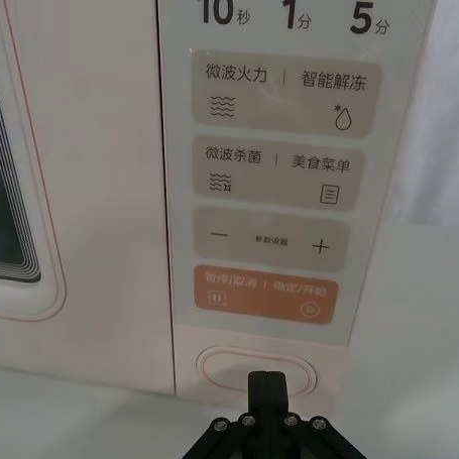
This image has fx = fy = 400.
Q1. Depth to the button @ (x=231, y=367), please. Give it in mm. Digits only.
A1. 190

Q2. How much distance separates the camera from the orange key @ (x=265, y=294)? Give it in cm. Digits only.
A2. 16.5

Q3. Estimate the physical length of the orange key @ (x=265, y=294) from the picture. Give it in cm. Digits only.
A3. 5.9

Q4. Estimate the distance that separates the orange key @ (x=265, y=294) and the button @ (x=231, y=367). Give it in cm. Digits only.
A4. 4.8

